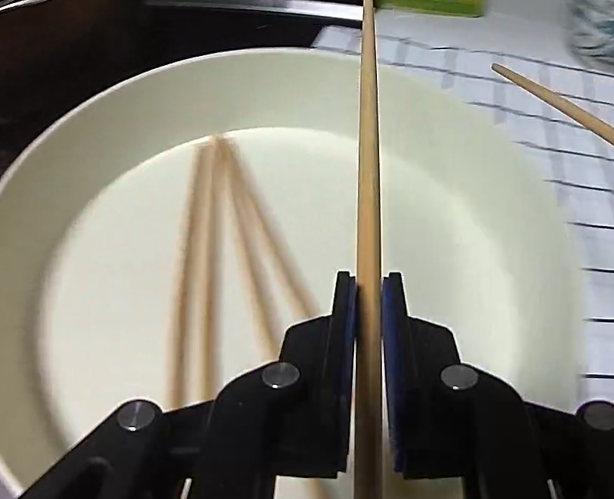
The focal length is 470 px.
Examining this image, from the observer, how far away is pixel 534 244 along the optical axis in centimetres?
20.6

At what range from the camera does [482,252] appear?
24.5cm

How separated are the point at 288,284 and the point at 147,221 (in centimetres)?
9.6

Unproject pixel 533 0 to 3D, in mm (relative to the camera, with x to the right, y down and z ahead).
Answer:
(271, -295, 450)

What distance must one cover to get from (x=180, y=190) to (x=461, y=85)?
257mm

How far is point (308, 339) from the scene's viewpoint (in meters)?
0.10

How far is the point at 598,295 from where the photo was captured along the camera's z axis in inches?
9.76

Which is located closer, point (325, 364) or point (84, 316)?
point (325, 364)

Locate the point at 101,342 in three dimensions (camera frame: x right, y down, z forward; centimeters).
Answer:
(-10.6, 5.1, 21.9)

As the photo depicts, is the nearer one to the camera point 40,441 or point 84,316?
point 40,441

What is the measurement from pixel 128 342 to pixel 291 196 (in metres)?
0.13

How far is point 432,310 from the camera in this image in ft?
0.74

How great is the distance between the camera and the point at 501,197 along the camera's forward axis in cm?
23.1

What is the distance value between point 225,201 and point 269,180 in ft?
0.10

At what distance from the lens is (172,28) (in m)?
0.47

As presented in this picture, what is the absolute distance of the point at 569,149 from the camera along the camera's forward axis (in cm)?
32.6

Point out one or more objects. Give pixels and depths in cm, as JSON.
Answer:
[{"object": "white bowl", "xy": [14, 193], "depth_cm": 21.5}]

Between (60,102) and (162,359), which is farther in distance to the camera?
(60,102)
